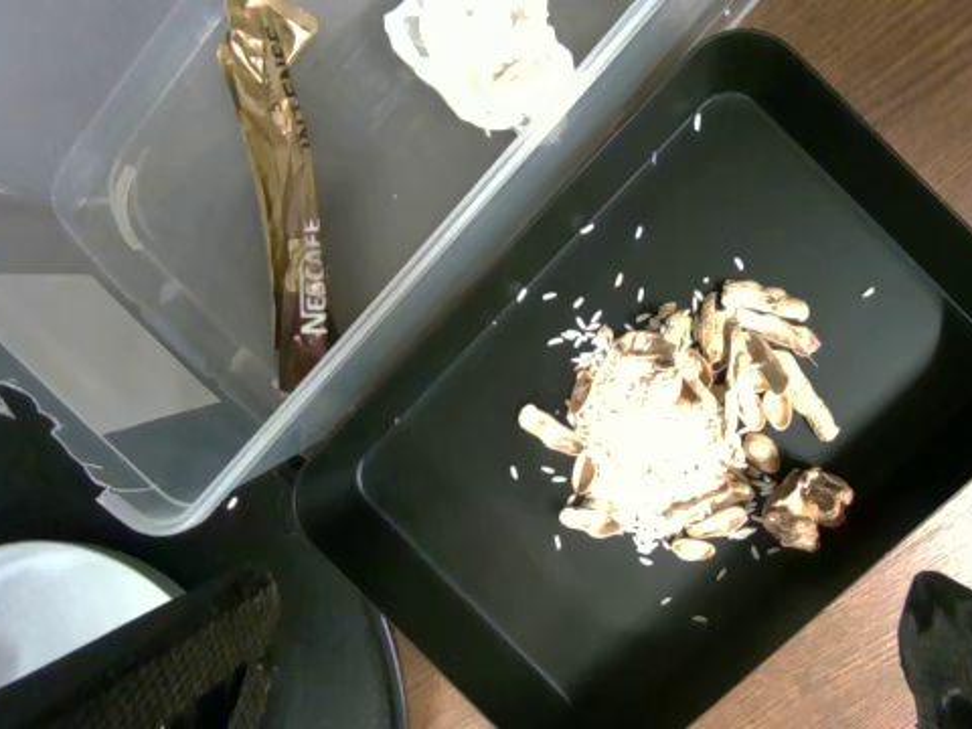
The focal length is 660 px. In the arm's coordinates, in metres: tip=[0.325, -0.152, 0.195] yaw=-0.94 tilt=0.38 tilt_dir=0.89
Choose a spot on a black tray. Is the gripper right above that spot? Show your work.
Black tray: at (778, 189)
Spot straight below the gripper: (632, 417)
Error right in the image ≈ 0.061 m
Error up in the image ≈ 0.098 m
Image right, in the arm's axes = (cos(yaw), sin(yaw)) = (cos(-0.94), sin(-0.94)) = (0.590, -0.808)
Image up, in the arm's axes = (-sin(yaw), cos(yaw)) = (0.808, 0.590)
Move = error right × image right + error up × image up = 0.061 × (0.590, -0.808) + 0.098 × (0.808, 0.590) = (0.115, 0.009) m
Goal = tip + move = (0.325, -0.152) + (0.115, 0.009) = (0.440, -0.143) m
Distance to move = √(0.115² + 0.009²) = 0.115 m
Lined up (within 0.02 m)? 0.115 ≥ 0.02, so no
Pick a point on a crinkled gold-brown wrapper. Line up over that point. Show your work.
Crinkled gold-brown wrapper: at (260, 90)
Spot straight below the gripper: (632, 417)
Error right in the image ≈ -0.157 m
Error up in the image ≈ 0.137 m
Image right, in the arm's axes = (cos(yaw), sin(yaw)) = (cos(-0.94), sin(-0.94)) = (0.590, -0.808)
Image up, in the arm's axes = (-sin(yaw), cos(yaw)) = (0.808, 0.590)
Move = error right × image right + error up × image up = -0.157 × (0.590, -0.808) + 0.137 × (0.808, 0.590) = (0.018, 0.208) m
Goal = tip + move = (0.325, -0.152) + (0.018, 0.208) = (0.343, 0.056) m
Distance to move = √(0.018² + 0.208²) = 0.209 m
Lined up to begin with (within 0.02 m)? 0.209 ≥ 0.02, so no
